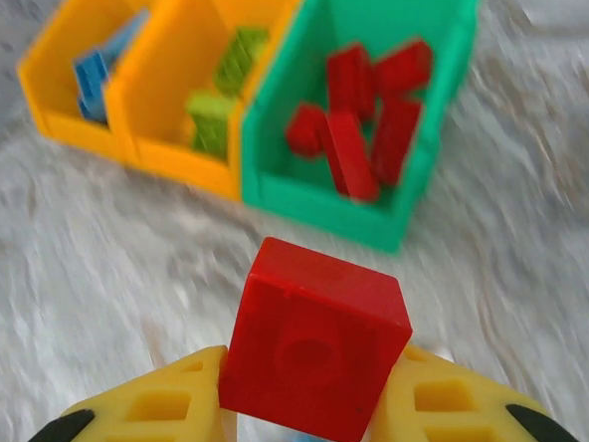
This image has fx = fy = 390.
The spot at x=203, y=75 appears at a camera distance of 37 centimeters.
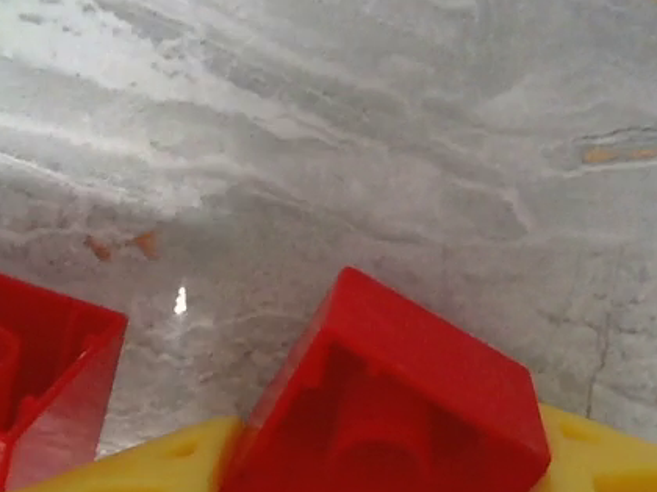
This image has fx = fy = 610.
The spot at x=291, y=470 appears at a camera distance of 8 centimeters.
